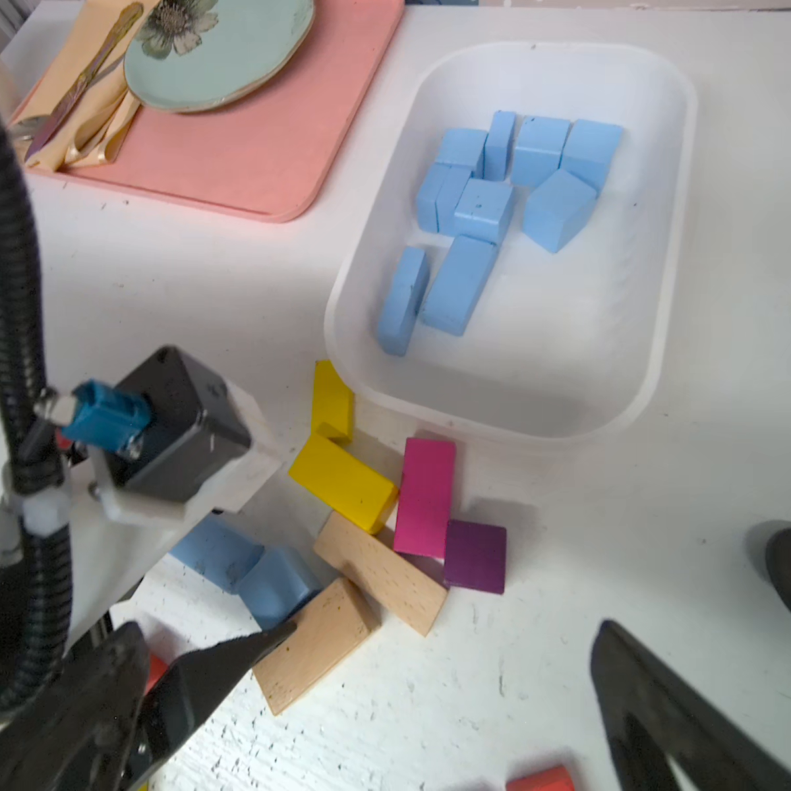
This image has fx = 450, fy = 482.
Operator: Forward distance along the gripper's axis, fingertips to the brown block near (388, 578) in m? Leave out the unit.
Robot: 0.108
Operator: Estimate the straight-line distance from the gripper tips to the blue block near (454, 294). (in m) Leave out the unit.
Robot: 0.227
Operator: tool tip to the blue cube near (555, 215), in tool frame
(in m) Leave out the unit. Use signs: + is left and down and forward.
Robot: -0.113, -0.055, +0.230
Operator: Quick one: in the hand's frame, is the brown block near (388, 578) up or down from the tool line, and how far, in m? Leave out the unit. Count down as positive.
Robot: +0.102
